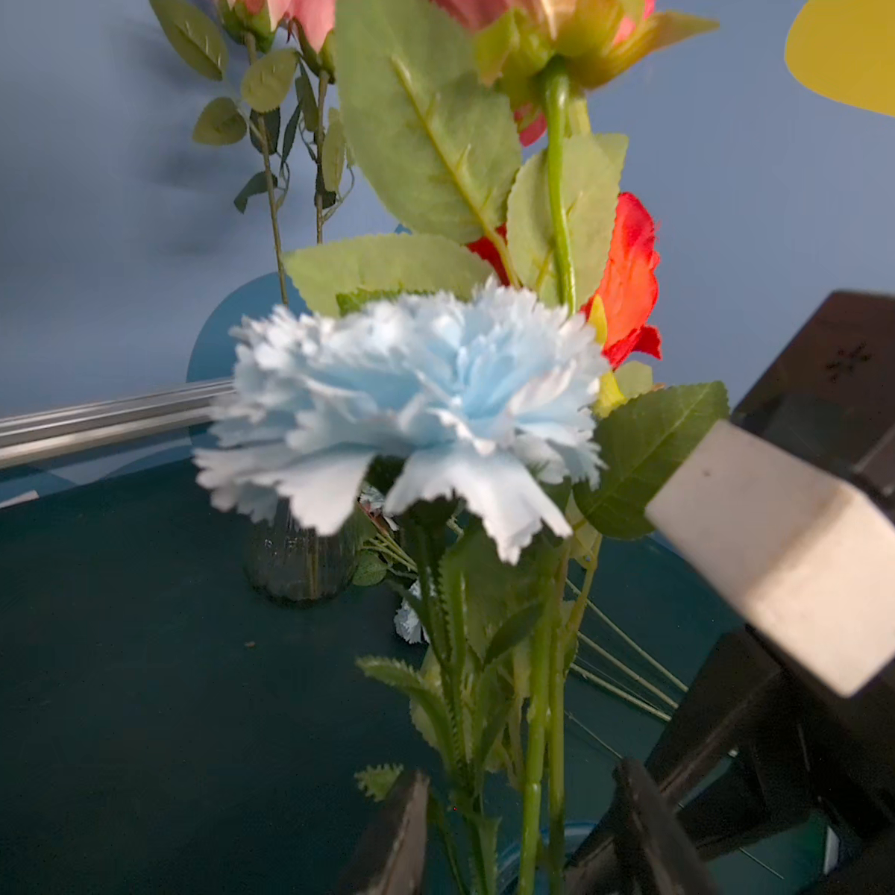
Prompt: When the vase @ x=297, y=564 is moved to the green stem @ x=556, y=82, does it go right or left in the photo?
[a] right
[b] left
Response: [a]

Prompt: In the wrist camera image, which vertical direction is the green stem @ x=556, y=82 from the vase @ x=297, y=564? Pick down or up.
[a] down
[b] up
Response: [b]

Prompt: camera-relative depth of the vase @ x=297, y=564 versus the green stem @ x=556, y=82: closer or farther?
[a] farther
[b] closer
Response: [a]

